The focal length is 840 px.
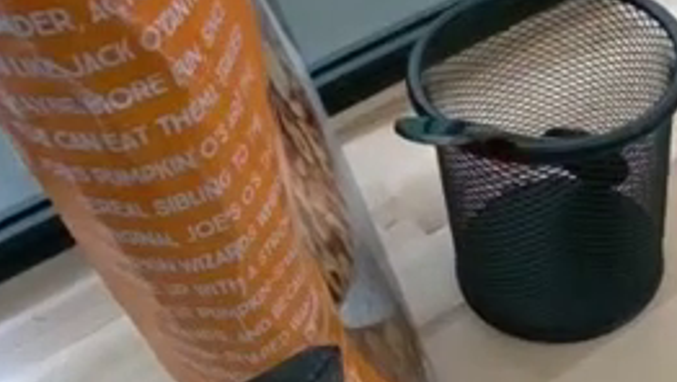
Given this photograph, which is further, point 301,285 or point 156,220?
point 301,285

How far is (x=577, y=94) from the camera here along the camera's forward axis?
0.994 feet

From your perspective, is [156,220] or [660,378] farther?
[660,378]

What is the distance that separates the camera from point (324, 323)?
165mm

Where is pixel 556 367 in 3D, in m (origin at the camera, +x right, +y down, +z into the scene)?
(0.078, 0.064, 0.291)

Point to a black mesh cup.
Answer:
(551, 150)

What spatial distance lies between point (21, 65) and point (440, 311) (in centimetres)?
23.5

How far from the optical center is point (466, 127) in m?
0.240

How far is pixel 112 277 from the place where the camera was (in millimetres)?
145

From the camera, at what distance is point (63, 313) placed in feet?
1.197

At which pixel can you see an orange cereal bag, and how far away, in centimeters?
(127, 99), 11.1 centimeters

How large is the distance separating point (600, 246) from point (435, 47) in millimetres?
86

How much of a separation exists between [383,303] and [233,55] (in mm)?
131

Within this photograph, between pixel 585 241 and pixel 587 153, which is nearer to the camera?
pixel 587 153

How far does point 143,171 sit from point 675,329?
9.10 inches

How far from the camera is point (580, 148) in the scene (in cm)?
22.9

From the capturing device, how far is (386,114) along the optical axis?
1.346 feet

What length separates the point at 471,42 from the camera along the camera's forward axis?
29.3cm

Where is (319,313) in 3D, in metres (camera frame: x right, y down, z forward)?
(-0.003, 0.024, 0.163)
